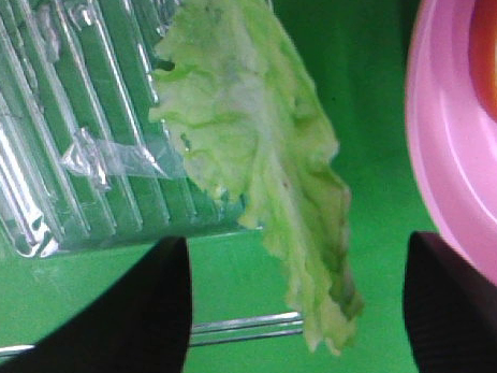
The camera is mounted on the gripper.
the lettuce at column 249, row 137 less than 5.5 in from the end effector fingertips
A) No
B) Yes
B) Yes
